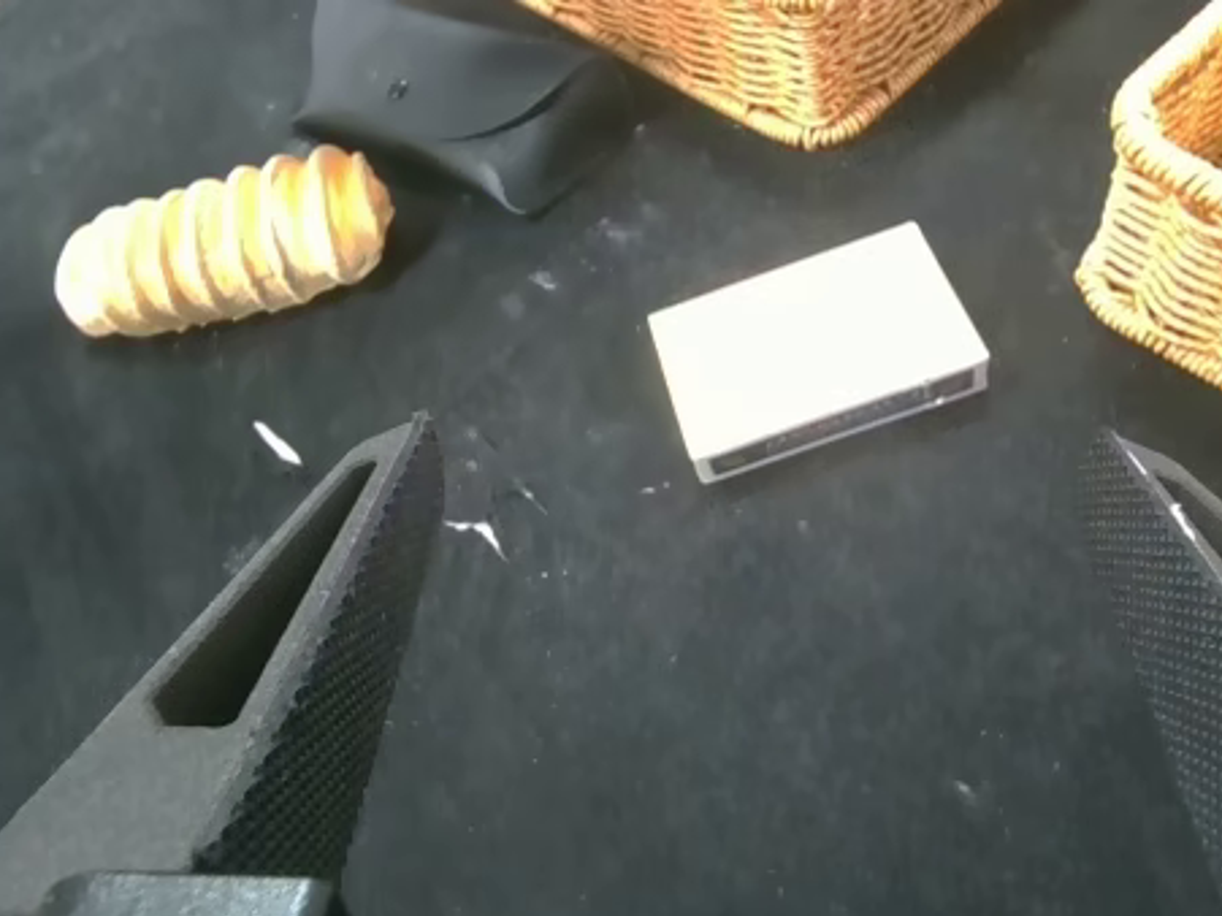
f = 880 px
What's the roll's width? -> approx. 0.060m
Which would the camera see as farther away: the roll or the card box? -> the roll
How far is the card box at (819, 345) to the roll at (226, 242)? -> approx. 0.245m
